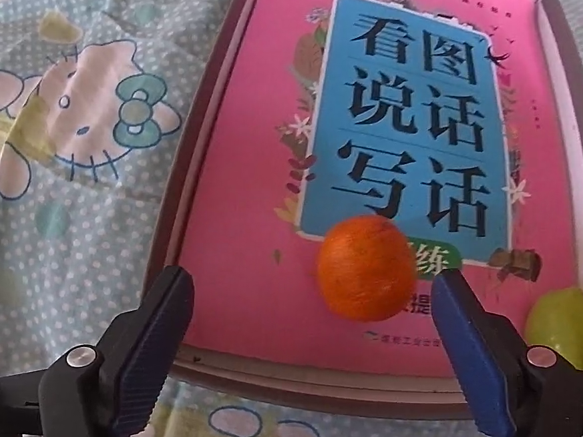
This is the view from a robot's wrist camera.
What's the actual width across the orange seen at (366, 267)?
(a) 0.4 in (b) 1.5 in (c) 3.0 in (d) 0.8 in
(b) 1.5 in
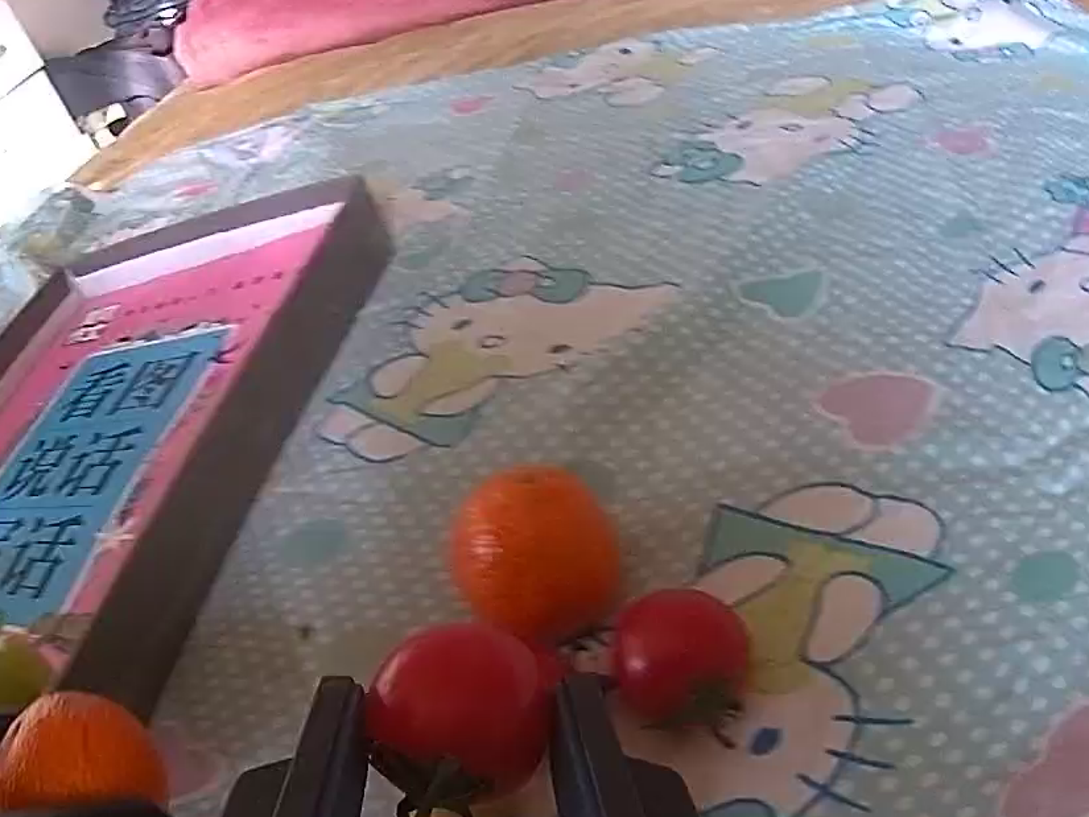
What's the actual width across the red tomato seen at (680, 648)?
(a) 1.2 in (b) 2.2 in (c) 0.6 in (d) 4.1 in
(a) 1.2 in
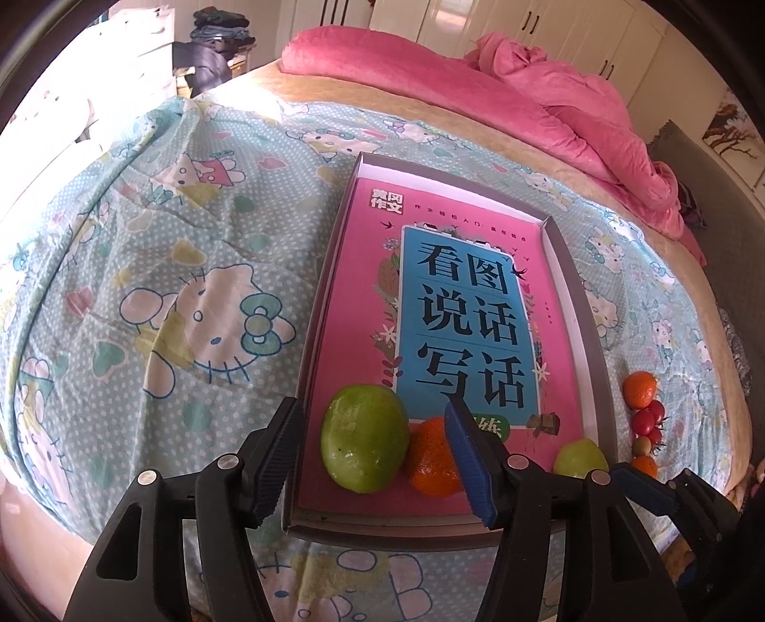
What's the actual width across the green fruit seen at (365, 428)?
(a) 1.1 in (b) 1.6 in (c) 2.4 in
(b) 1.6 in
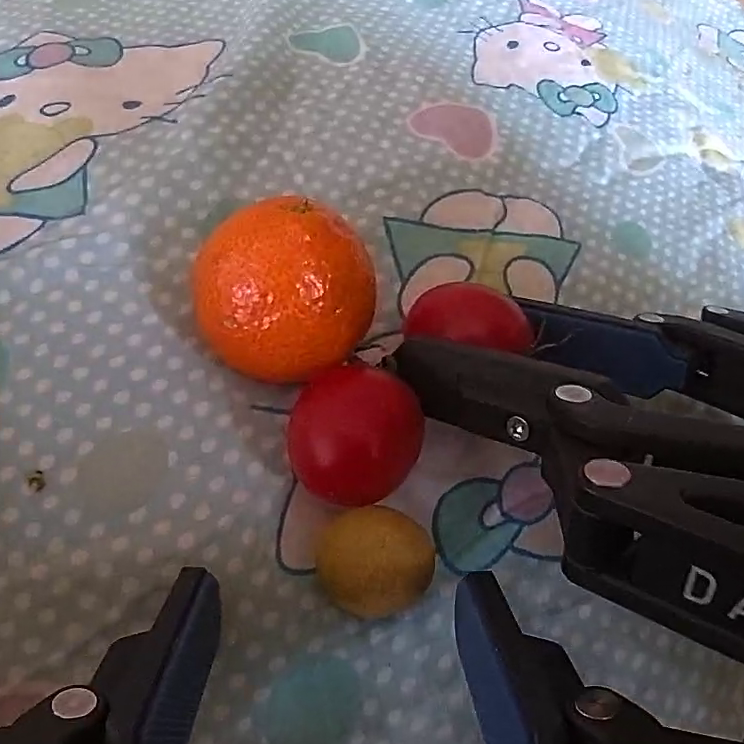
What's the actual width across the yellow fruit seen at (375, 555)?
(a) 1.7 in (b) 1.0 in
(b) 1.0 in
